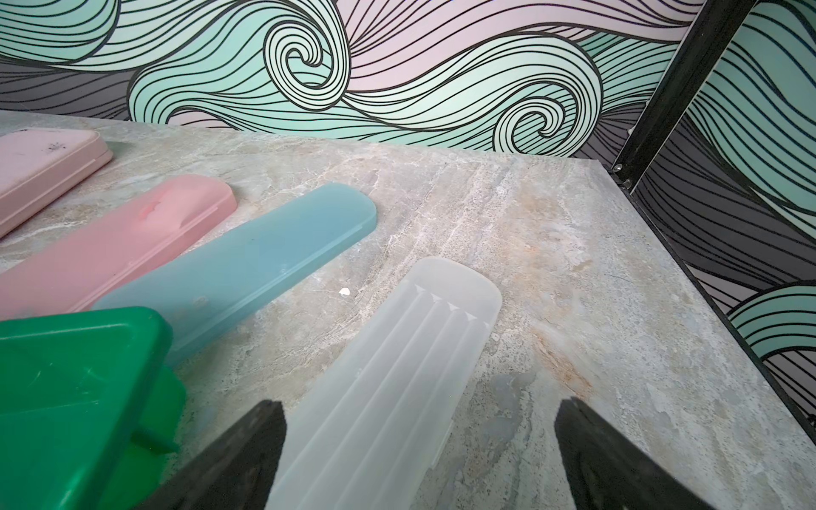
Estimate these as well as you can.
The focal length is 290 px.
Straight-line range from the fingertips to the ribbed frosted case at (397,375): 0.091 metres.
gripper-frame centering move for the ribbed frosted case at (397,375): Left: 0.009 metres, then down: 0.059 metres.
